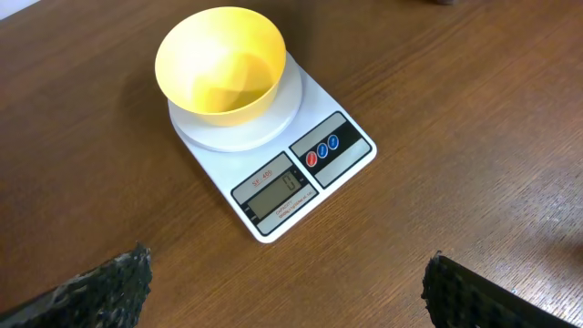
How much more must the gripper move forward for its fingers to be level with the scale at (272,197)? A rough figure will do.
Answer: Approx. 17 centimeters.
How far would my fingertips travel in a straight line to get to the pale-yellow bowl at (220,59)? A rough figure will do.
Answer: Approx. 28 centimeters.
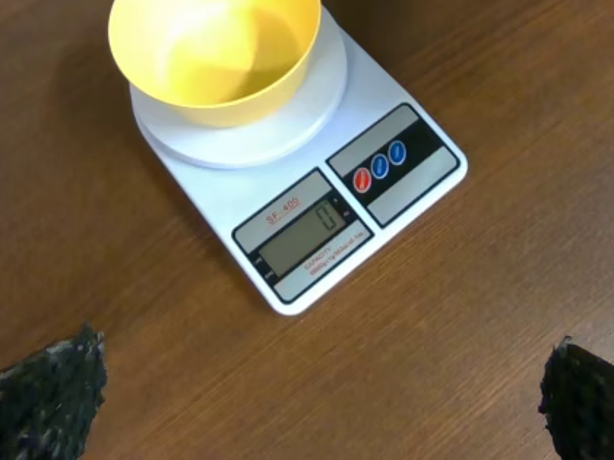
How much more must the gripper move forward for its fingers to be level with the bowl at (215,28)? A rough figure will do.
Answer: Approx. 26 centimeters.
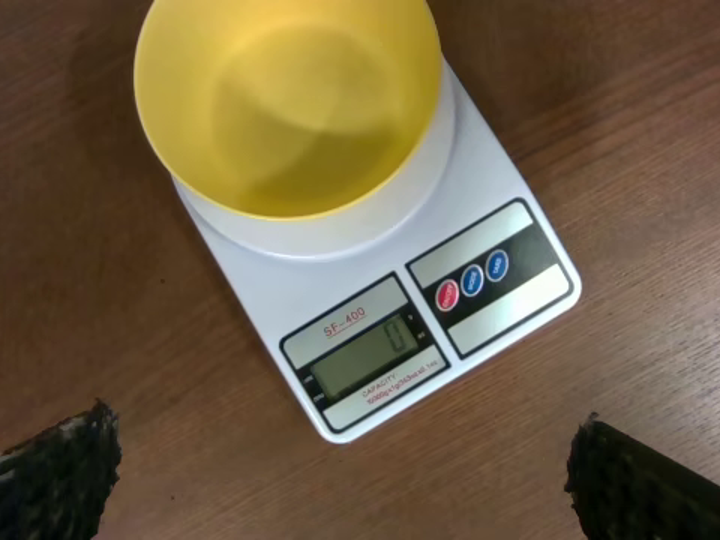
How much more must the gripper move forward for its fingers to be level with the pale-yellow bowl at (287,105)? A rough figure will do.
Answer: Approx. 17 centimeters.
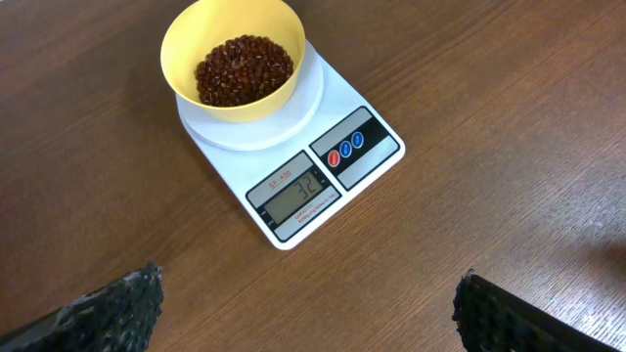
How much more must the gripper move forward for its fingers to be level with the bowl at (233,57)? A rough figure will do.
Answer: Approx. 25 centimeters.
